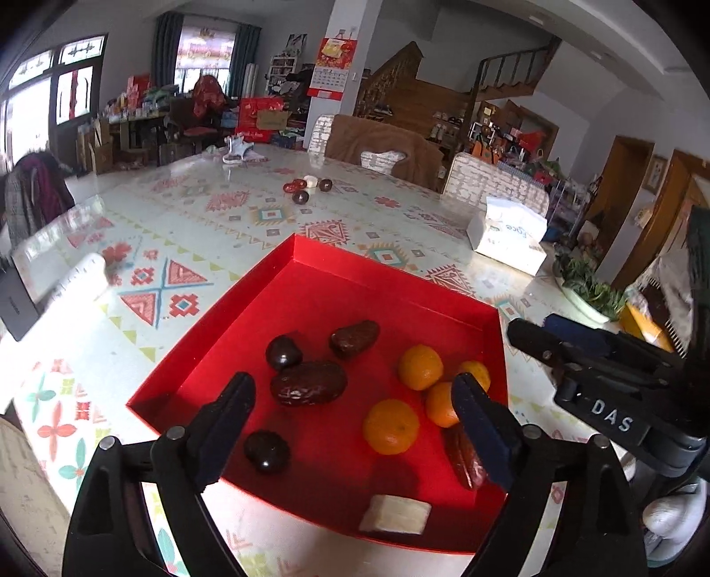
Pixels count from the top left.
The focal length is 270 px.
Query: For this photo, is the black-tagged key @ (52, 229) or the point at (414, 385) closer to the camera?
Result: This photo doesn't show any black-tagged key.
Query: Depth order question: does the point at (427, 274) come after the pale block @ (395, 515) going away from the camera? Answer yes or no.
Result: Yes
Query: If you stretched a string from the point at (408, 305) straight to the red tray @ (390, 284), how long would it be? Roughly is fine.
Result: Approximately 30 millimeters.
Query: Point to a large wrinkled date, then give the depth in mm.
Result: (309, 382), 167 millimeters
